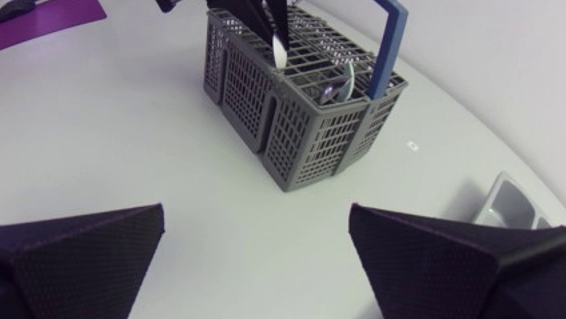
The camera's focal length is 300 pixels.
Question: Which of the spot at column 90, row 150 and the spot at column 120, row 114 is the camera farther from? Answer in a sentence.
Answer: Of the spot at column 90, row 150 and the spot at column 120, row 114, the one farther from the camera is the spot at column 120, row 114.

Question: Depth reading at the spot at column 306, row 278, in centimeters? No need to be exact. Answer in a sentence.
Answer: The camera sees the spot at column 306, row 278 at a depth of 27 cm.

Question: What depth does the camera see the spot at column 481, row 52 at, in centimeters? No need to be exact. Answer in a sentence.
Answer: From where the picture was taken, the spot at column 481, row 52 is about 52 cm away.

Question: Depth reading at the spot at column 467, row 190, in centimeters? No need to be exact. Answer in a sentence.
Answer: In this image, the depth of the spot at column 467, row 190 is roughly 40 cm.

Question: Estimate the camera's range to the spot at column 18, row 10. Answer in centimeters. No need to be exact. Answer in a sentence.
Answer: In camera coordinates, the spot at column 18, row 10 has a depth of 46 cm.

